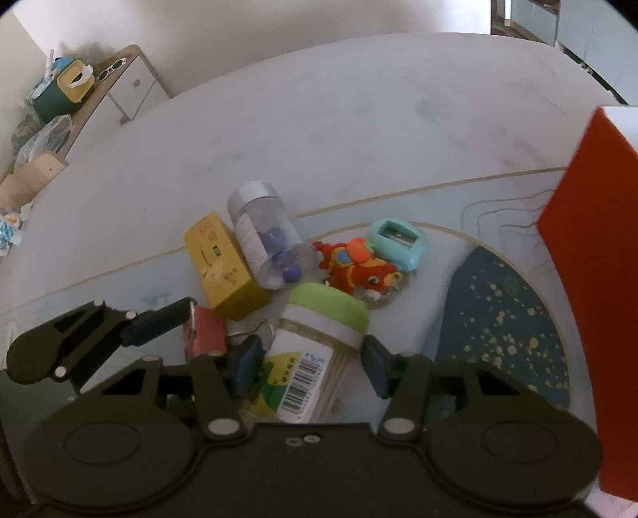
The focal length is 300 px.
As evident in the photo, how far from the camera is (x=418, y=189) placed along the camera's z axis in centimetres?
19.5

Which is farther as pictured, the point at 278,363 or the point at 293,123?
the point at 293,123

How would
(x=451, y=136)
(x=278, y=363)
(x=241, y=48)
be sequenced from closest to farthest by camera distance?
(x=278, y=363), (x=451, y=136), (x=241, y=48)

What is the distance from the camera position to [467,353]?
0.147 m

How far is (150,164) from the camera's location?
299 millimetres

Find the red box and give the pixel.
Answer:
(598, 247)

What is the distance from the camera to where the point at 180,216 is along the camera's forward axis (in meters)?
0.245

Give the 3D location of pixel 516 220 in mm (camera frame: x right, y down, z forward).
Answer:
(139, -35, 167)

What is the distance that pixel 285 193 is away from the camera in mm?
222

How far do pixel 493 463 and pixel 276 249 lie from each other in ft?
0.463

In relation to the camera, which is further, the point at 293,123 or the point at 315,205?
the point at 293,123

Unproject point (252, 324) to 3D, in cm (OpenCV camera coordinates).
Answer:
(-3.9, 3.4, 18.6)

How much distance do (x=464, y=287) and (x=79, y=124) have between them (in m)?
0.798

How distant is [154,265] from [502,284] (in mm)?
265

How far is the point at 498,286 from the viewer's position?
15.6cm

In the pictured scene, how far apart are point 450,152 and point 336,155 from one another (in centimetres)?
9.2

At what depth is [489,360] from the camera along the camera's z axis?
0.141 m

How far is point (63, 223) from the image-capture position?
0.325 metres
